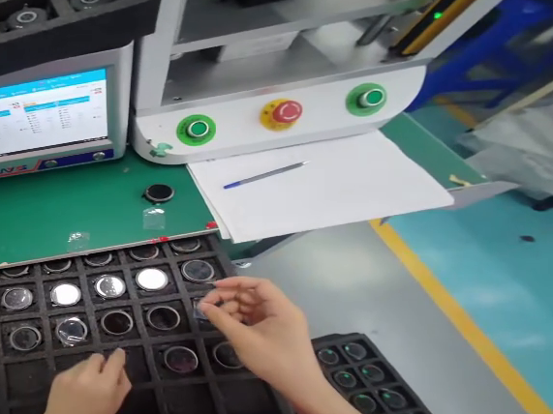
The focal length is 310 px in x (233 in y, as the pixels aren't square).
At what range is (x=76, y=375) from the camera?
246 millimetres

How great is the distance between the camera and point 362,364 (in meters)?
1.023

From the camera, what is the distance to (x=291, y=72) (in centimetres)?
59.7

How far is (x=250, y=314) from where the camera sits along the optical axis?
1.090 feet

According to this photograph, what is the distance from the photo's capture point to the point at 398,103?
2.215ft

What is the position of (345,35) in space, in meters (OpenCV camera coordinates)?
(0.077, -0.332, 0.652)

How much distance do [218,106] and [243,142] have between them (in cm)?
8.0

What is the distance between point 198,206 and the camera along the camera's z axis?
50.6 centimetres

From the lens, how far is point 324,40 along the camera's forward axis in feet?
2.098

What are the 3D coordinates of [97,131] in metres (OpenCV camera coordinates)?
(-0.221, -0.156, 0.425)

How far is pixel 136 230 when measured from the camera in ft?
1.461

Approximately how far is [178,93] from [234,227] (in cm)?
27.7

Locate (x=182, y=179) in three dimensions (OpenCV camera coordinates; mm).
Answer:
(-124, -65, 530)

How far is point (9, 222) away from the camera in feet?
1.219
